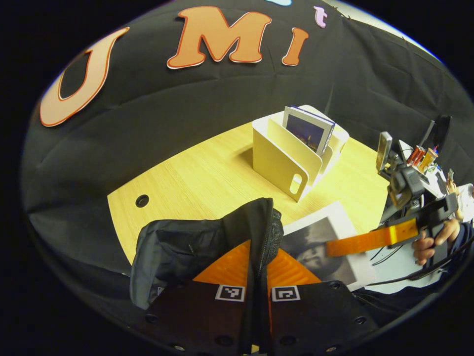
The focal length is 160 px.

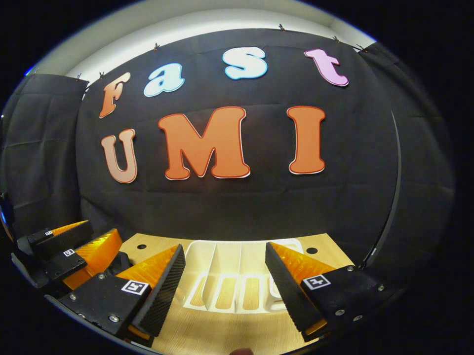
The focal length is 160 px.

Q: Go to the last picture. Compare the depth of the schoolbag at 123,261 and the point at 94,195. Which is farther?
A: point at 94,195
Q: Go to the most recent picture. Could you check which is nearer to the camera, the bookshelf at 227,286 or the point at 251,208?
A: bookshelf at 227,286
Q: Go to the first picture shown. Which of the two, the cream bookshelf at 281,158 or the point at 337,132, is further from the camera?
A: point at 337,132
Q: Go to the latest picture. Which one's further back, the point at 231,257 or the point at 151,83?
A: point at 151,83
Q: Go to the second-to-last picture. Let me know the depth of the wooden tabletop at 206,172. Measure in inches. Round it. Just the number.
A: 25
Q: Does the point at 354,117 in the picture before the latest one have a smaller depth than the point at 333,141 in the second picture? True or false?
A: false
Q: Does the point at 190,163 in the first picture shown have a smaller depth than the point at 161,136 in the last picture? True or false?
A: false
